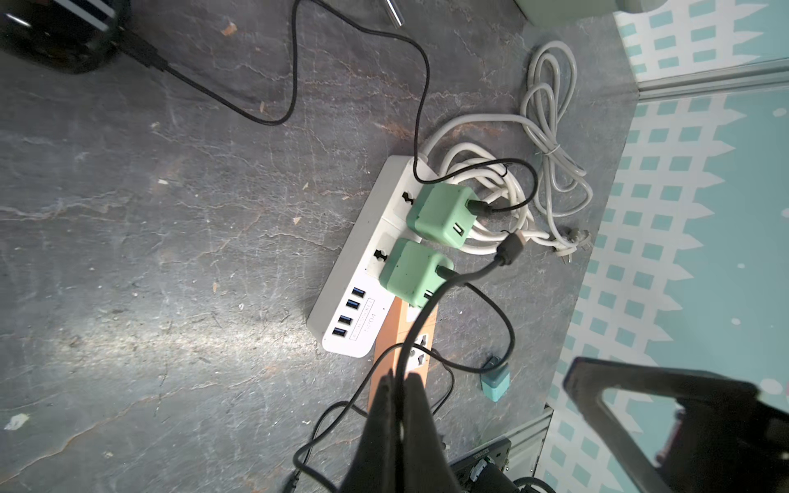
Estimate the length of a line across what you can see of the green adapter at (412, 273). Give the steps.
Physical size ≈ 4.0 cm
Opposite edges: (399, 297), (428, 247)
Size in the image = sqrt((428 - 399)^2 + (297 - 247)^2) = 58 px
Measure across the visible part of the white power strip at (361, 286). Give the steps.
Physical size ≈ 14.2 cm
Opposite edges: (330, 351), (414, 178)
Size in the image = sqrt((414 - 330)^2 + (351 - 178)^2) = 192 px
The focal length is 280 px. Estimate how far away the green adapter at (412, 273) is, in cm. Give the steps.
Distance = focal length * physical size / size in the image = 280 * 4.0 / 58 = 19.3 cm
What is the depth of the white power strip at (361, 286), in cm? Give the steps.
Distance = focal length * physical size / size in the image = 280 * 14.2 / 192 = 20.7 cm
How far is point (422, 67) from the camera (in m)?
0.24
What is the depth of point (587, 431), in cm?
61.1
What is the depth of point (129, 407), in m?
0.16
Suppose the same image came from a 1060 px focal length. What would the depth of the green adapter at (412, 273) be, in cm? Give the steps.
Distance = focal length * physical size / size in the image = 1060 * 4.0 / 58 = 73.1 cm
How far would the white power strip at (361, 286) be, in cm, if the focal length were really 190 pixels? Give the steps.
Distance = focal length * physical size / size in the image = 190 * 14.2 / 192 = 14.1 cm
